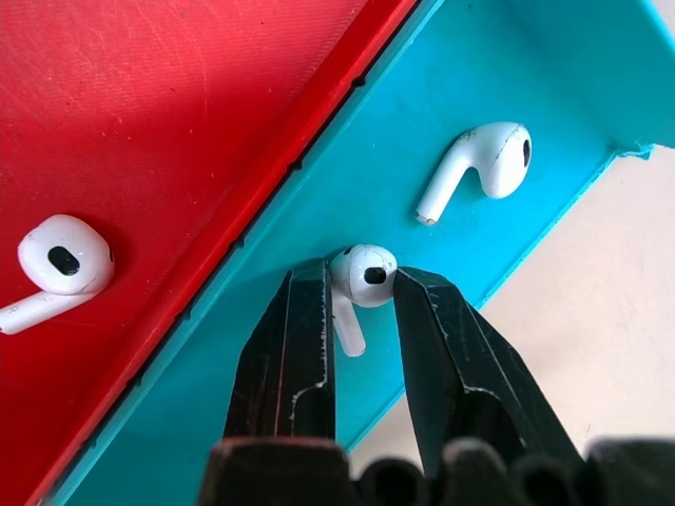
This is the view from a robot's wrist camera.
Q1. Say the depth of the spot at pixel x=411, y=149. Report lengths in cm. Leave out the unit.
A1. 9.8

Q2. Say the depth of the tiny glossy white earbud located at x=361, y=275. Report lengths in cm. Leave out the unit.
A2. 9.4

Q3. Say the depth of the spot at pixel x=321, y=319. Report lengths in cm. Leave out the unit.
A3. 7.1

